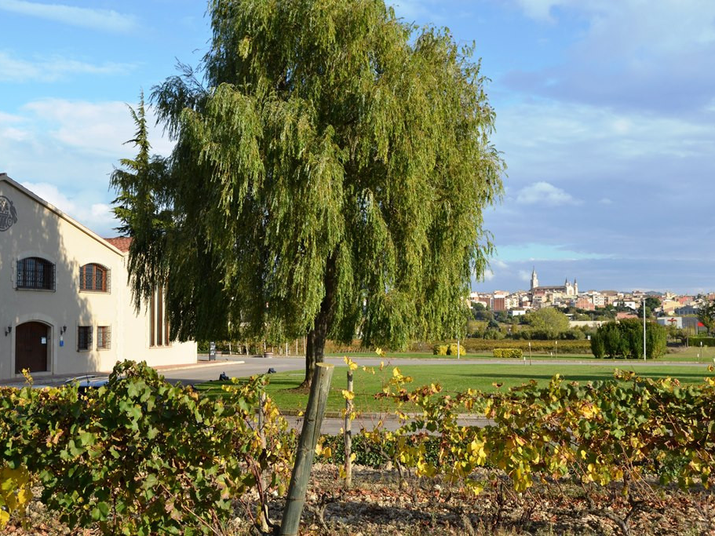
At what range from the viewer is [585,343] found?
65.9 metres

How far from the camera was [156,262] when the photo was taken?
20.8 m

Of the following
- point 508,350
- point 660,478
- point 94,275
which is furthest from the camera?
point 508,350

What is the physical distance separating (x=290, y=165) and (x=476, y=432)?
11.7m

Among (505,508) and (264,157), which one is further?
(264,157)

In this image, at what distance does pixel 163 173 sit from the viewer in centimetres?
1935

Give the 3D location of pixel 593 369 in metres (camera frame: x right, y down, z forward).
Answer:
(11.76, 5.04, 33.17)

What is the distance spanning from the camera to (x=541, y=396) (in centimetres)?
479

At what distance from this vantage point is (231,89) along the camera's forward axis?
632 inches

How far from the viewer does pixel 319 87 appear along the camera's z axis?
16.3m

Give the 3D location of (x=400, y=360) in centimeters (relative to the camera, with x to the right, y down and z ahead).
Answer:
(307, 657, 4754)

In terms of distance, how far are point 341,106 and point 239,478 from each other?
42.8 feet

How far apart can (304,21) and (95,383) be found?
10389 millimetres

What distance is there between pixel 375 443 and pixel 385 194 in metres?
10.6

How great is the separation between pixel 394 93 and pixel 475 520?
1213 centimetres

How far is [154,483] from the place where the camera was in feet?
14.1

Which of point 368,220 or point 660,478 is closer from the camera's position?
point 660,478

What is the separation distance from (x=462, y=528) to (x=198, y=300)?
14.7 meters

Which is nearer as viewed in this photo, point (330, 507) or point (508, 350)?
point (330, 507)

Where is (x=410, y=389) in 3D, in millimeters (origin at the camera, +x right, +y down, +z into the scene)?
(1838, 4246, 23389)

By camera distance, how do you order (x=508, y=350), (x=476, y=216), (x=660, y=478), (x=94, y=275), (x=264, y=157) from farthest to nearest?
(x=508, y=350) > (x=94, y=275) > (x=476, y=216) > (x=264, y=157) > (x=660, y=478)

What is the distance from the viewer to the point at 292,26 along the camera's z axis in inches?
653

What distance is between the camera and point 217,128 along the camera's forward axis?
15.7 metres
